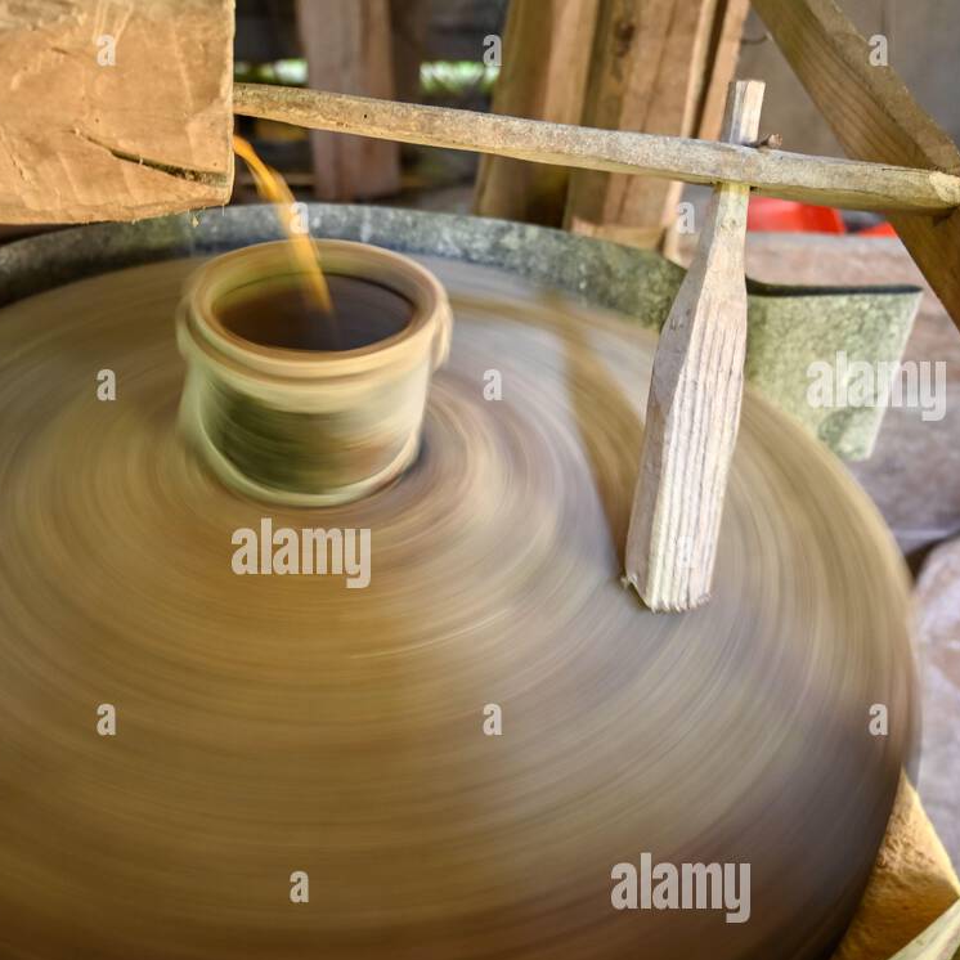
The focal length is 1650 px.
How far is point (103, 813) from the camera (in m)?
1.058
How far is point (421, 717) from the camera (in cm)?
108.4
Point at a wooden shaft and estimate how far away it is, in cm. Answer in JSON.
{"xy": [692, 157], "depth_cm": 103.2}
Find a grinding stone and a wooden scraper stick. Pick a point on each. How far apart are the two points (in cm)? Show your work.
Grinding stone: pixel (315, 712), depth ≈ 108.6 cm
Wooden scraper stick: pixel (696, 396), depth ≈ 107.7 cm
Difference across the image ≈ 32.2 cm
Depth difference = 108.6 − 107.7 = 0.9 cm
Distance = √(difference across the image² + depth difference²) = √(32.2² + 0.9²) = 32.2 cm
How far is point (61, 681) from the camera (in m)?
1.112
